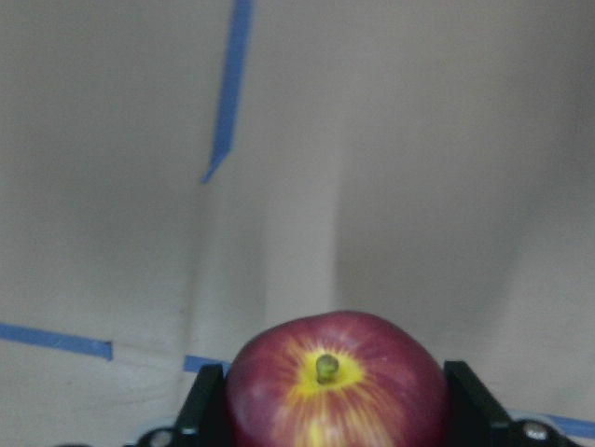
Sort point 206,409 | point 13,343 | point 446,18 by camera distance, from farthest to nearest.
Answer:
point 13,343, point 446,18, point 206,409

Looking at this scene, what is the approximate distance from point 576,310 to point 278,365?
0.552 feet

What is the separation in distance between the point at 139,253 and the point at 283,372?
0.13 m

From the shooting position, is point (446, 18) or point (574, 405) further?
point (574, 405)

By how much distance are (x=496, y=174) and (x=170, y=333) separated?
18.7 centimetres

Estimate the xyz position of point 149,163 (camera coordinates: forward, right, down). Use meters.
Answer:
(0.221, -0.075, -0.030)

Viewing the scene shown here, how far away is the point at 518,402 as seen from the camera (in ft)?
0.75

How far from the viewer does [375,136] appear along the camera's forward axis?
20.9cm

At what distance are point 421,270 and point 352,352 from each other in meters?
0.10

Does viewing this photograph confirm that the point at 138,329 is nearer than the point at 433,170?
No

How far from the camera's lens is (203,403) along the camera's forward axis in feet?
0.41

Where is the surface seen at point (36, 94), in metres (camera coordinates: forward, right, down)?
(0.219, -0.132, -0.065)

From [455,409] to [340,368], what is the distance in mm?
39

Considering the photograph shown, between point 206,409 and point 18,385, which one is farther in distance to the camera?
point 18,385

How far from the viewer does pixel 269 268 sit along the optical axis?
0.740 ft

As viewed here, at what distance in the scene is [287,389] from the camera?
129 mm

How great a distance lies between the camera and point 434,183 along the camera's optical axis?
0.21 meters

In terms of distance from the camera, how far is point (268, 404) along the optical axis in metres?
0.13

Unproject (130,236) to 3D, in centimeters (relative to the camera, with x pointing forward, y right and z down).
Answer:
(22.9, -8.8, 0.7)

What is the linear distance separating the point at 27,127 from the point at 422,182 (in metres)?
0.20

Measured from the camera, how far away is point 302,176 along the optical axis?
0.22 m

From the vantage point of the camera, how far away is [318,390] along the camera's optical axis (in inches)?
5.02

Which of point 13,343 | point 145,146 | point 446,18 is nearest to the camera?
point 446,18
